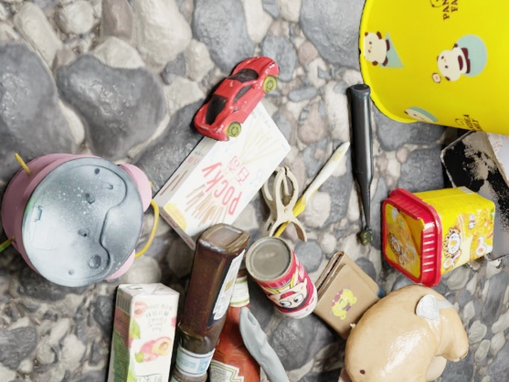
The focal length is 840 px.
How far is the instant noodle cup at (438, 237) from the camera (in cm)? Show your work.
Edge pixels: (381, 237), (493, 237)
Physical size ≈ 15.0 cm
Size in pixels = 493 - 381 = 112 px
Depth = focal length * physical size / size in pixels = 840 * 15.0 / 112 = 112.5 cm
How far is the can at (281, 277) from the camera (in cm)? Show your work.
Edge pixels: (257, 239), (305, 316)
Physical size ≈ 10.4 cm
Size in pixels = sqrt((305 - 257)^2 + (316 - 239)^2) = 91 px
Depth = focal length * physical size / size in pixels = 840 * 10.4 / 91 = 96.0 cm
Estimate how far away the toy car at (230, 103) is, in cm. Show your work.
Edge pixels: (268, 57), (207, 137)
Physical size ≈ 10.2 cm
Size in pixels = sqrt((268 - 207)^2 + (137 - 57)^2) = 101 px
Depth = focal length * physical size / size in pixels = 840 * 10.2 / 101 = 84.8 cm
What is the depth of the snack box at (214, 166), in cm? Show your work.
Edge pixels: (271, 117), (175, 231)
Physical size ≈ 15.7 cm
Size in pixels = sqrt((271 - 175)^2 + (231 - 117)^2) = 149 px
Depth = focal length * physical size / size in pixels = 840 * 15.7 / 149 = 88.5 cm
